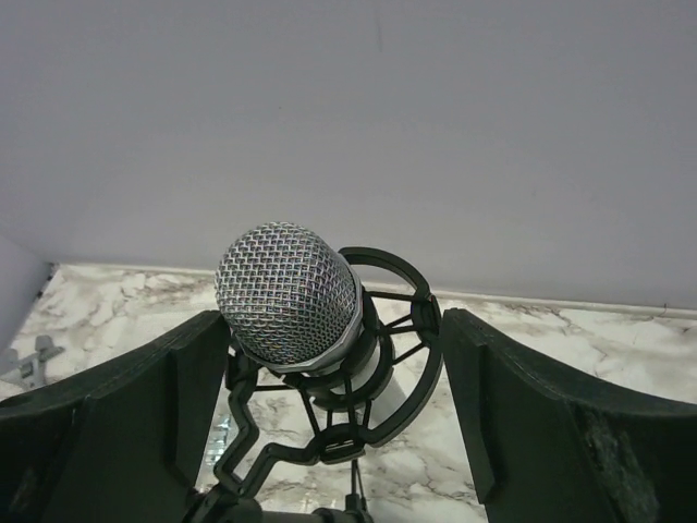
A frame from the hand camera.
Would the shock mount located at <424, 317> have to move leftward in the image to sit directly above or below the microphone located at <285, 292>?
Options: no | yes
yes
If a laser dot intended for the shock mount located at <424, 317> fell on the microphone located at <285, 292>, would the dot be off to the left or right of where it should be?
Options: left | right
left
